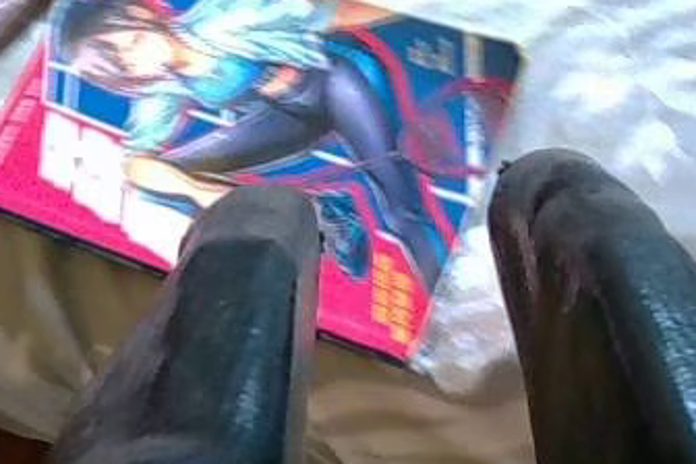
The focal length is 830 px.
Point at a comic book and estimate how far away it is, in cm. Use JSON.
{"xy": [187, 77], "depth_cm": 36.9}
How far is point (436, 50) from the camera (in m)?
0.367
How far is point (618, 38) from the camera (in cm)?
38.7
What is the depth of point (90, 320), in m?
0.362
